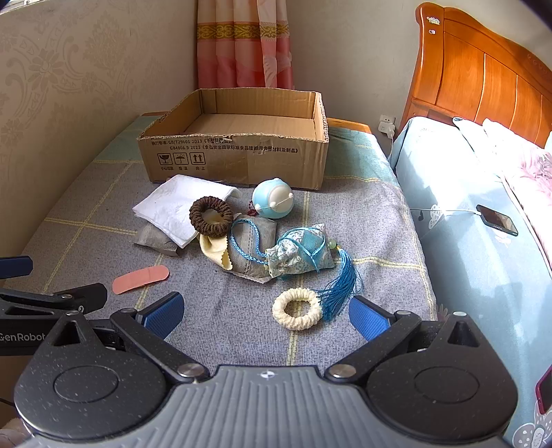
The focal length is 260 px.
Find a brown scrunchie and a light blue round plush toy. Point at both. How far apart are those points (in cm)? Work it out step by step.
Brown scrunchie: at (217, 229), depth ≈ 25.1 cm
Light blue round plush toy: at (273, 196), depth ≈ 27.5 cm
Offset in the image plane ≈ 6.6 cm
Depth offset = 27.5 - 25.1 = 2.4 cm
Straight-line distance = √(offset in the image plane² + depth offset²) = √(6.6² + 2.4²) = 7.0 cm
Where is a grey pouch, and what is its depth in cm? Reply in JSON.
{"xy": [150, 237], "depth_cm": 26.5}
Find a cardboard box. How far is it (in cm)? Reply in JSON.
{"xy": [244, 135], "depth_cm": 28.5}
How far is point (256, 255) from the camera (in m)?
0.25
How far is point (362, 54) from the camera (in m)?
0.95
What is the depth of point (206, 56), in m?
0.74
